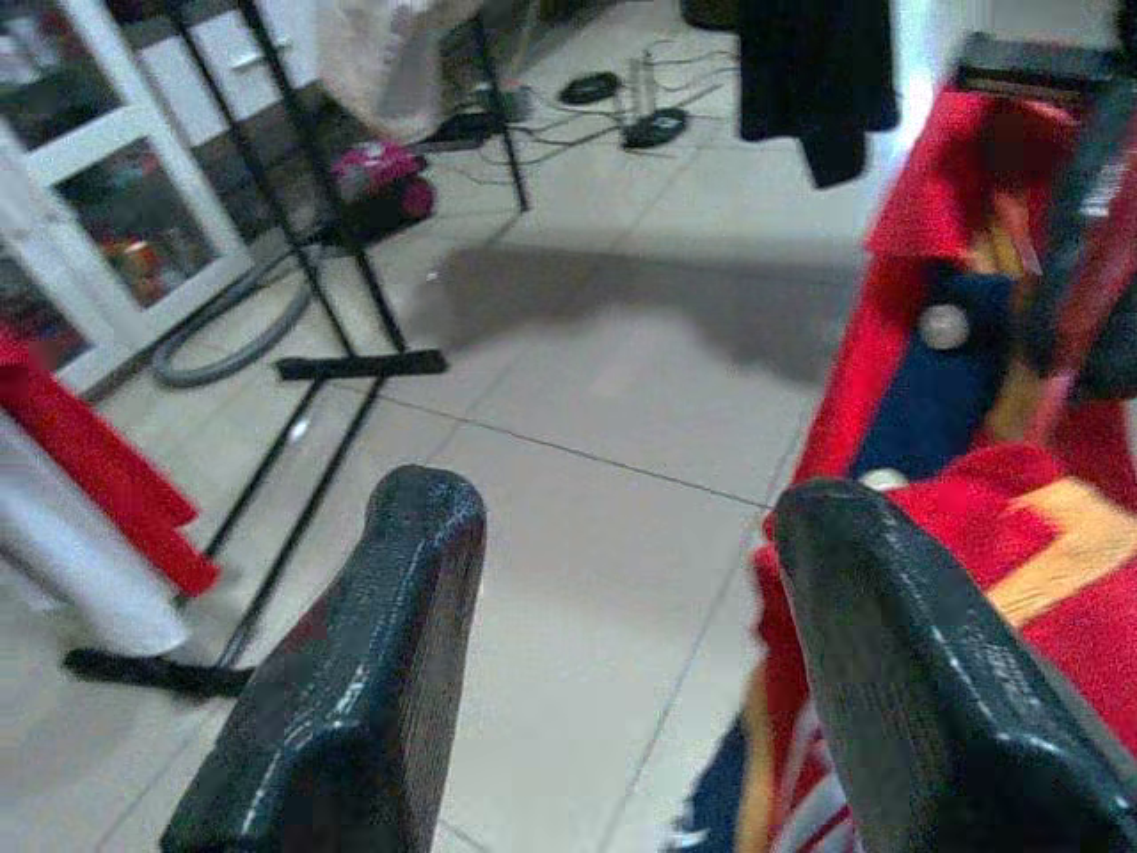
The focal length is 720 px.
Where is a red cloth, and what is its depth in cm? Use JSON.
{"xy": [103, 466], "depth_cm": 77.4}
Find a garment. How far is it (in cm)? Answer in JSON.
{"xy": [61, 542], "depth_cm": 74.6}
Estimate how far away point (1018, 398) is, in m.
0.158
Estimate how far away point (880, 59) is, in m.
0.705
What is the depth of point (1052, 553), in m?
0.131
